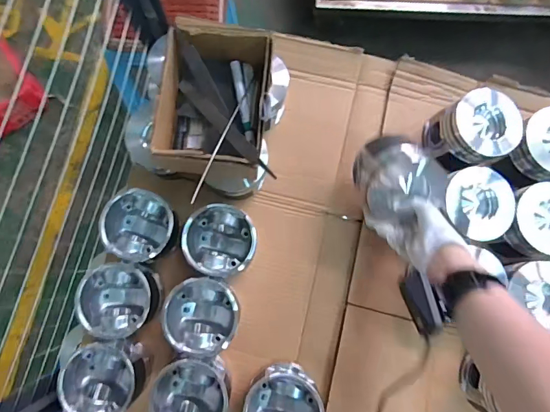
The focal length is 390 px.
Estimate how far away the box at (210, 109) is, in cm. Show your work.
Opposite edges: (222, 24), (223, 195)
Actual size ≈ 25.0 cm
Size in pixels = √((223 - 222)² + (195 - 24)²) = 171 px
Depth = focal length × actual size / size in pixels = 390 × 25.0 / 171 = 57.0 cm
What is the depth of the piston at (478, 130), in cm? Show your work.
Opposite edges: (423, 127), (523, 127)
Actual size ≈ 16.8 cm
Size in pixels = 523 - 423 = 100 px
Depth = focal length × actual size / size in pixels = 390 × 16.8 / 100 = 65.5 cm
